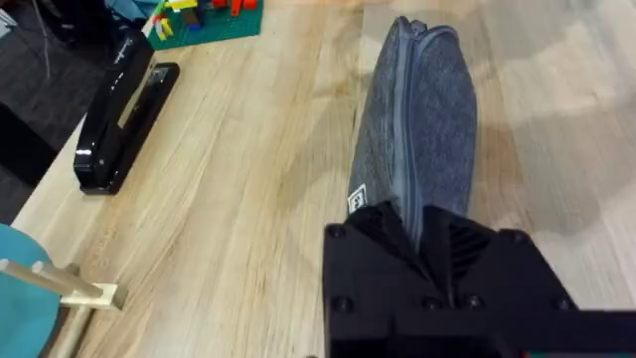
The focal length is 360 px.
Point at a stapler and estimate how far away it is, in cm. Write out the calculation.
Pixel: (118, 125)
Edge pixels: (82, 191), (153, 52)
Size in pixels = √((153 - 82)² + (191 - 52)²) = 156 px
True size ≈ 16.9 cm
Distance from the camera = focal length × true size / size in pixels = 360 × 16.9 / 156 = 39.0 cm
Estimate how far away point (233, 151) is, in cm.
35.1
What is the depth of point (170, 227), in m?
0.311
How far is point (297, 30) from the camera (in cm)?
45.3
